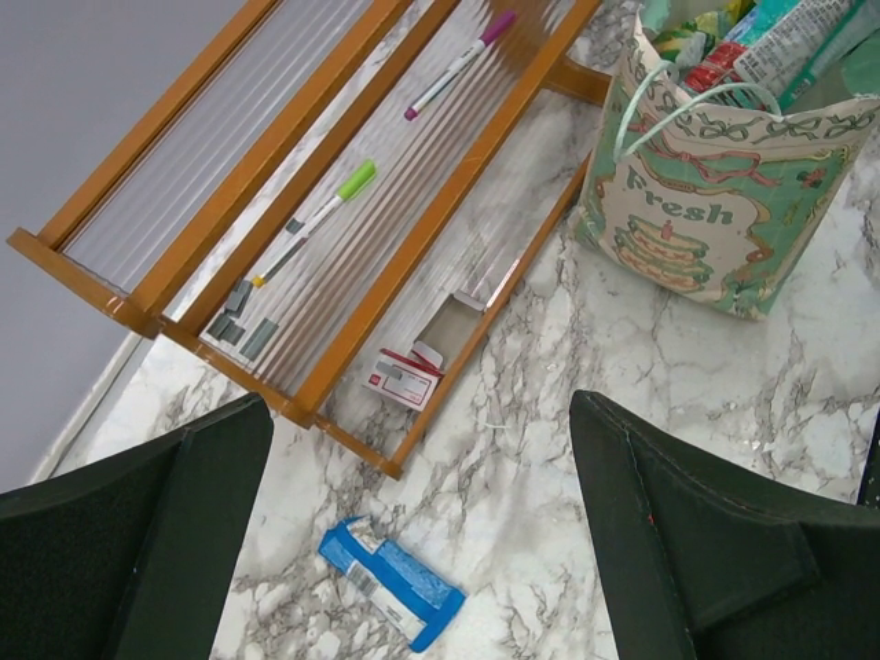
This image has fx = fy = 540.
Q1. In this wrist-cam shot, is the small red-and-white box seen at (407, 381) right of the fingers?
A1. No.

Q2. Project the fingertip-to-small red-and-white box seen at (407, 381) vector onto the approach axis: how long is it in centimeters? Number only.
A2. 22.2

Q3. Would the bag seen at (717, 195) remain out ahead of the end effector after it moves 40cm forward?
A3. No.

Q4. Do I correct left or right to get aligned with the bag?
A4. right

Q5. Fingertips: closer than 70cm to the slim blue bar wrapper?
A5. Yes.

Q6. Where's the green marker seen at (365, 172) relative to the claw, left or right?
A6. left

